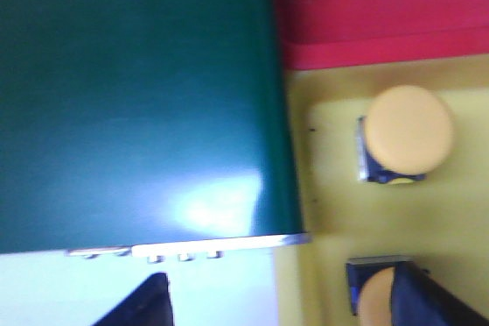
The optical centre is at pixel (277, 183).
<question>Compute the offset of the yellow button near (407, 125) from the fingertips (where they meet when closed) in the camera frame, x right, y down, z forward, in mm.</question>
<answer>(53, -57, 70)</answer>
